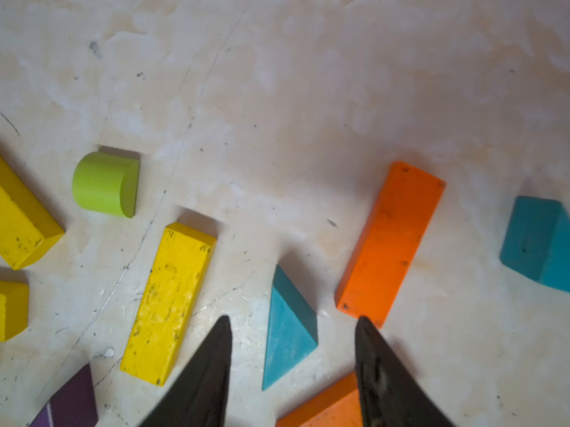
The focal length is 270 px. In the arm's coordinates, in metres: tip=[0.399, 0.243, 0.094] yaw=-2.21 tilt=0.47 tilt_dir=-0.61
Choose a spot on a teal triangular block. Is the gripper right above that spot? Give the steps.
Teal triangular block: at (292, 327)
Where the gripper would land: (289, 267)
Error right in the image: about 0.002 m
Error up in the image: about -0.025 m
Image right, in the arm's axes = (cos(yaw), sin(yaw)) = (cos(-2.21), sin(-2.21)) = (-0.597, -0.803)
Image up, in the arm's axes = (-sin(yaw), cos(yaw)) = (0.803, -0.597)
Move = error right * image right + error up * image up = 0.002 * (-0.597, -0.803) + (-0.025) * (0.803, -0.597) = (-0.021, 0.013) m
Goal = tip + move = (0.399, 0.243) + (-0.021, 0.013) = (0.378, 0.256) m
Length of the move = sqrt((-0.021)^2 + 0.013^2) = 0.025 m
Lined up (within 0.02 m)? 0.025 >= 0.02, so no
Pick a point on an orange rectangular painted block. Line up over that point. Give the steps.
Orange rectangular painted block: at (408, 199)
Where the gripper would land: (289, 267)
Error right in the image: about 0.070 m
Error up in the image: about 0.042 m
Image right, in the arm's axes = (cos(yaw), sin(yaw)) = (cos(-2.21), sin(-2.21)) = (-0.597, -0.803)
Image up, in the arm's axes = (-sin(yaw), cos(yaw)) = (0.803, -0.597)
Move = error right * image right + error up * image up = 0.070 * (-0.597, -0.803) + 0.042 * (0.803, -0.597) = (-0.008, -0.081) m
Goal = tip + move = (0.399, 0.243) + (-0.008, -0.081) = (0.391, 0.162) m
Length of the move = sqrt((-0.008)^2 + (-0.081)^2) = 0.081 m
Lined up before the move (within 0.02 m)? 0.081 >= 0.02, so no
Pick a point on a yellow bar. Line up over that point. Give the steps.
Yellow bar: at (185, 252)
Where the gripper would land: (289, 267)
Error right in the image: about -0.063 m
Error up in the image: about 0.011 m
Image right, in the arm's axes = (cos(yaw), sin(yaw)) = (cos(-2.21), sin(-2.21)) = (-0.597, -0.803)
Image up, in the arm's axes = (-sin(yaw), cos(yaw)) = (0.803, -0.597)
Move = error right * image right + error up * image up = -0.063 * (-0.597, -0.803) + 0.011 * (0.803, -0.597) = (0.046, 0.044) m
Goal = tip + move = (0.399, 0.243) + (0.046, 0.044) = (0.445, 0.287) m
Length of the move = sqrt(0.046^2 + 0.044^2) = 0.064 m
Lined up before the move (within 0.02 m)? 0.064 >= 0.02, so no
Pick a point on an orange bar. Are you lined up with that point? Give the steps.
Orange bar: at (333, 409)
Where the gripper would land: (289, 267)
Error right in the image: about 0.027 m
Error up in the image: about -0.078 m
Image right, in the arm's axes = (cos(yaw), sin(yaw)) = (cos(-2.21), sin(-2.21)) = (-0.597, -0.803)
Image up, in the arm's axes = (-sin(yaw), cos(yaw)) = (0.803, -0.597)
Move = error right * image right + error up * image up = 0.027 * (-0.597, -0.803) + (-0.078) * (0.803, -0.597) = (-0.079, 0.025) m
Goal = tip + move = (0.399, 0.243) + (-0.079, 0.025) = (0.320, 0.268) m
Length of the move = sqrt((-0.079)^2 + 0.025^2) = 0.083 m
Lined up (within 0.02 m)? 0.083 >= 0.02, so no
